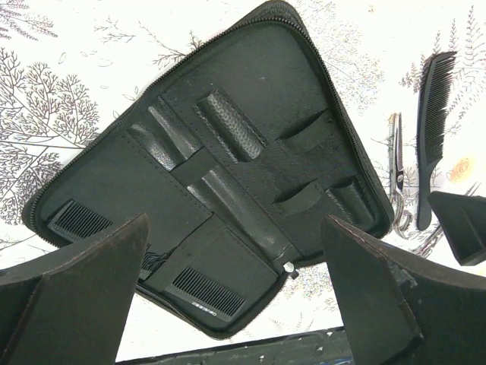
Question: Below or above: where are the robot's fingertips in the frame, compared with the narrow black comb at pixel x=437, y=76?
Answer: Below.

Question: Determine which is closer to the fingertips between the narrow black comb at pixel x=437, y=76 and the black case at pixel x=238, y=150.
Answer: The black case.

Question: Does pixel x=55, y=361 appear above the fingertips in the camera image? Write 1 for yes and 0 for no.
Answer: 0.

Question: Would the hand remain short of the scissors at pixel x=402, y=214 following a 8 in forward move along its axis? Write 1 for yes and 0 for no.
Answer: 0

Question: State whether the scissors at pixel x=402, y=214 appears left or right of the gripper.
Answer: Right.

